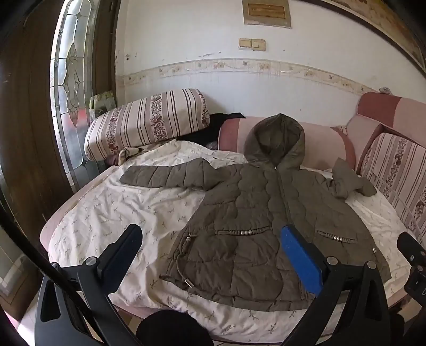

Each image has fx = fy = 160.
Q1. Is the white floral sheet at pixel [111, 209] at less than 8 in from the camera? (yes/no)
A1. no

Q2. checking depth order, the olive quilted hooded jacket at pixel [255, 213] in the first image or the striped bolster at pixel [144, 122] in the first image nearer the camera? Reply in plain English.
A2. Of the striped bolster at pixel [144, 122] in the first image and the olive quilted hooded jacket at pixel [255, 213] in the first image, the one nearer the lens is the olive quilted hooded jacket.

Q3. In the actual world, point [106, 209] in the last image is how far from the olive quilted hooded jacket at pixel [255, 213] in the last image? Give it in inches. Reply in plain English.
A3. A straight line from point [106, 209] in the last image to the olive quilted hooded jacket at pixel [255, 213] in the last image would be 18.3 in long.

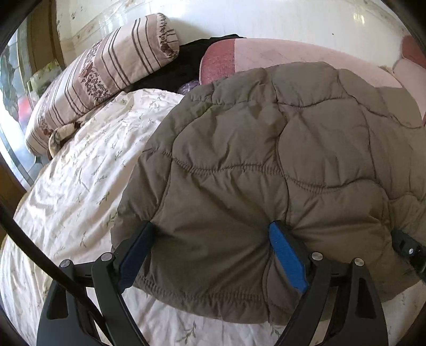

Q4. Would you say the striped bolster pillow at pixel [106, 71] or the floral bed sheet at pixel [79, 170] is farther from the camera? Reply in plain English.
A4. Between the striped bolster pillow at pixel [106, 71] and the floral bed sheet at pixel [79, 170], the object deeper in the scene is the striped bolster pillow.

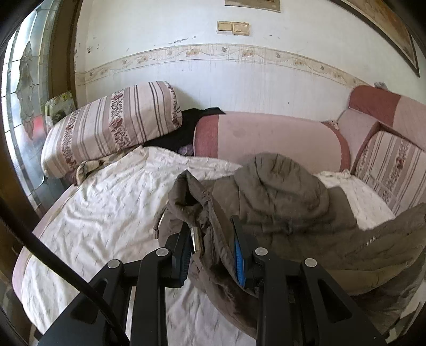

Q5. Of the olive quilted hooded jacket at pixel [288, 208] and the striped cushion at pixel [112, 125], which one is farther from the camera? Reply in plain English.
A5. Given the striped cushion at pixel [112, 125] and the olive quilted hooded jacket at pixel [288, 208], the farther one from the lens is the striped cushion.

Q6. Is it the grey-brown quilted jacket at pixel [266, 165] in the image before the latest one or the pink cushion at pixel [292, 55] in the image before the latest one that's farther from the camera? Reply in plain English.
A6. Of the two, the grey-brown quilted jacket at pixel [266, 165] in the image before the latest one and the pink cushion at pixel [292, 55] in the image before the latest one, the farther is the pink cushion.

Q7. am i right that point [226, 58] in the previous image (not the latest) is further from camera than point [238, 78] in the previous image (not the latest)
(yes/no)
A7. yes

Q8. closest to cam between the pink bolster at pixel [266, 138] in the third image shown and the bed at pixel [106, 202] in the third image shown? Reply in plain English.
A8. In the comparison between the pink bolster at pixel [266, 138] in the third image shown and the bed at pixel [106, 202] in the third image shown, the closer to the camera is the bed.

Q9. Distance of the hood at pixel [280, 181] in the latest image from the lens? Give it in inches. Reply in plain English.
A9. The camera is separated from the hood at pixel [280, 181] in the latest image by 15.9 in.

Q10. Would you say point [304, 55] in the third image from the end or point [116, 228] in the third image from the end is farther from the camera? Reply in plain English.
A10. When point [304, 55] in the third image from the end and point [116, 228] in the third image from the end are compared by camera distance, the farther is point [304, 55] in the third image from the end.

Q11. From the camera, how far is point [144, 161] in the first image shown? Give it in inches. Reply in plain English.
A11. The scene depth at point [144, 161] in the first image shown is 30.7 in.

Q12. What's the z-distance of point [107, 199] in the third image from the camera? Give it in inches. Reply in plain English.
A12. Point [107, 199] in the third image has a depth from the camera of 18.8 in.

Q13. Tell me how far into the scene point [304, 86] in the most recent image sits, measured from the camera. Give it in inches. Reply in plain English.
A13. The distance between the lens and point [304, 86] in the most recent image is 29.3 in.

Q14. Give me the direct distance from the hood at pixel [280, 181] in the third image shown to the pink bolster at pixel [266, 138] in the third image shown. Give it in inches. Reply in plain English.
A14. The hood at pixel [280, 181] in the third image shown and the pink bolster at pixel [266, 138] in the third image shown are 12.2 in apart.

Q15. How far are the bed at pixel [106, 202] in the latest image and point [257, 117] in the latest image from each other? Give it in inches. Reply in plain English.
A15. The bed at pixel [106, 202] in the latest image and point [257, 117] in the latest image sit about 29.6 in from each other.

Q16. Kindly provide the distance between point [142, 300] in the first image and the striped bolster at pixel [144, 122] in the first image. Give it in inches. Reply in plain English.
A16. Measured point to point, point [142, 300] in the first image and the striped bolster at pixel [144, 122] in the first image are 31.3 in apart.

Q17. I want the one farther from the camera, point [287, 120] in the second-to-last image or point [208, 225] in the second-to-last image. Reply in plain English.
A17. For point [287, 120] in the second-to-last image versus point [208, 225] in the second-to-last image, the deeper object is point [287, 120] in the second-to-last image.

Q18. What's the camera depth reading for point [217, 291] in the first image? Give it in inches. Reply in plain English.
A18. In camera coordinates, point [217, 291] in the first image has a depth of 9.3 in.

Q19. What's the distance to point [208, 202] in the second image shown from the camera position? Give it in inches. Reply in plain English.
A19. Point [208, 202] in the second image shown sits 4.4 in from the camera.

